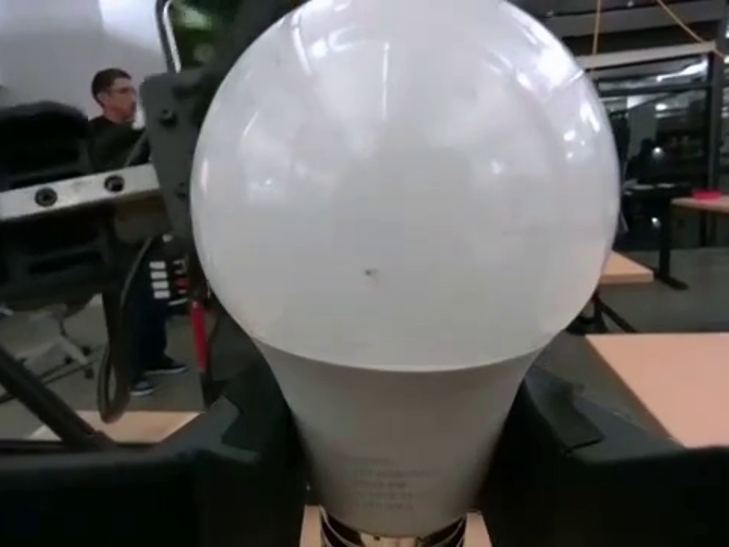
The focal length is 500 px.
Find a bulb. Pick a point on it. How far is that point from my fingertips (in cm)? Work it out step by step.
Where the fingertips would meet: pixel (399, 355), depth ≈ 10.9 cm
Bulb: pixel (404, 196), depth ≈ 5.5 cm
Ahead = object depth − fingertip depth = 5.5 − 10.9 = -5.4 cm
Right of the fingertips ≈ -0.5 cm
Down from the fingertips ≈ -2.7 cm
Total distance = √(ahead² + right² + down²) = √((-5.4)² + (-0.5)² + (-2.7)²) = 6.1 cm
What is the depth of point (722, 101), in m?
4.07
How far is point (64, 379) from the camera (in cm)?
293.3
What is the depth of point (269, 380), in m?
0.08
